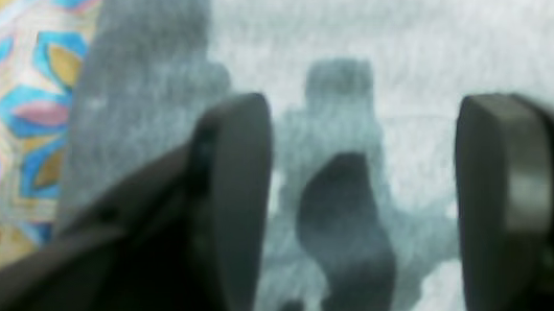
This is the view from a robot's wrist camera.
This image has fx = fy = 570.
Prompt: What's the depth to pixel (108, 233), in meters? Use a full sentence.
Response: Pixel (108, 233) lies at roughly 0.083 meters from the camera.

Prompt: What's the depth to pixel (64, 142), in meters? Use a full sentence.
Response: Pixel (64, 142) lies at roughly 0.199 meters from the camera.

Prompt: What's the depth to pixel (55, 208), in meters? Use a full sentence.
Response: Pixel (55, 208) lies at roughly 0.197 meters from the camera.

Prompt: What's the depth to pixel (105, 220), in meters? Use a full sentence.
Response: Pixel (105, 220) lies at roughly 0.087 meters from the camera.

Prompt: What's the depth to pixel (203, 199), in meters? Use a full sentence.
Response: Pixel (203, 199) lies at roughly 0.090 meters from the camera.

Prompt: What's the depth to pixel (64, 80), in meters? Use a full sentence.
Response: Pixel (64, 80) lies at roughly 0.199 meters from the camera.

